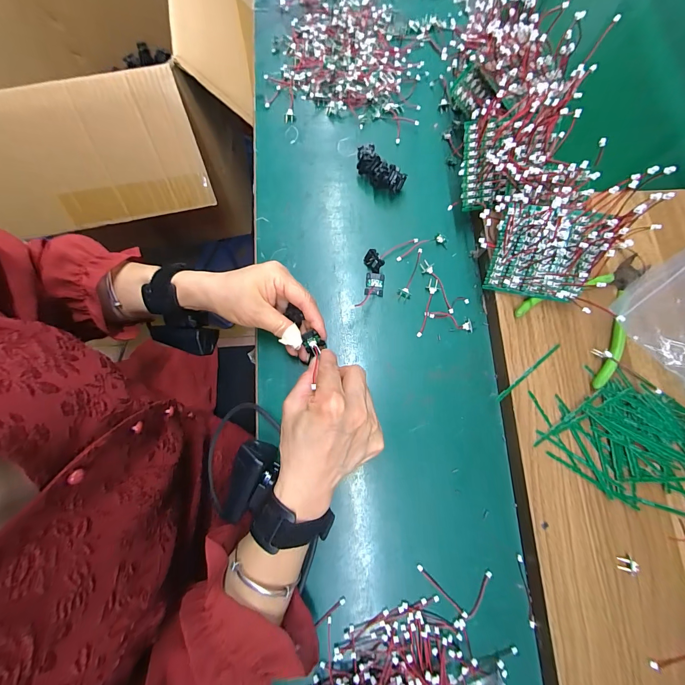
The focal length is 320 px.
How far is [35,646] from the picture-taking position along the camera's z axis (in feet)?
0.513

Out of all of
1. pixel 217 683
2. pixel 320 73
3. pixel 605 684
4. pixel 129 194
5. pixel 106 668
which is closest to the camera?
pixel 106 668

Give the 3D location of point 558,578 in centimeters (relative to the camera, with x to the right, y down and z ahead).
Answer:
(18.7, 20.5, 27.6)

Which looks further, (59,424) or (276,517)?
(276,517)

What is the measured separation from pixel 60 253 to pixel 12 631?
28.6 cm

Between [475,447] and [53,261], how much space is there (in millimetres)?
442

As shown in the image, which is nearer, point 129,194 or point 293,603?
point 293,603

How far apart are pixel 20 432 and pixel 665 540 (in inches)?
19.01

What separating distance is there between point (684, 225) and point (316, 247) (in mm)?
408

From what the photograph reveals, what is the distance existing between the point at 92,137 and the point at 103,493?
1.570 ft

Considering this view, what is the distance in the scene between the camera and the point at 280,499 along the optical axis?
0.250 metres

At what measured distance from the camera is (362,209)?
386mm

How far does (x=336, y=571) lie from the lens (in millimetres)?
302

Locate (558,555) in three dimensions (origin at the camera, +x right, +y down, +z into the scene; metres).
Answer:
(0.189, 0.186, 0.278)

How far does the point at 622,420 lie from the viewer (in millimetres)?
296

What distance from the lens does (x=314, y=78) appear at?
0.413 m

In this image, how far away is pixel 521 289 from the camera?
32.0 centimetres

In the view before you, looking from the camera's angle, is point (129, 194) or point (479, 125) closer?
point (479, 125)

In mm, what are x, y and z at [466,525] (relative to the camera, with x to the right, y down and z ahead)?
(120, 177, 308)

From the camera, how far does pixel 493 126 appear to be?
31.2 cm

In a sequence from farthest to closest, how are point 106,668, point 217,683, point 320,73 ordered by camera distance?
point 320,73
point 217,683
point 106,668

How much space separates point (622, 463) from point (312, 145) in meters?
0.477

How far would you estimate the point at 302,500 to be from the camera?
252 millimetres
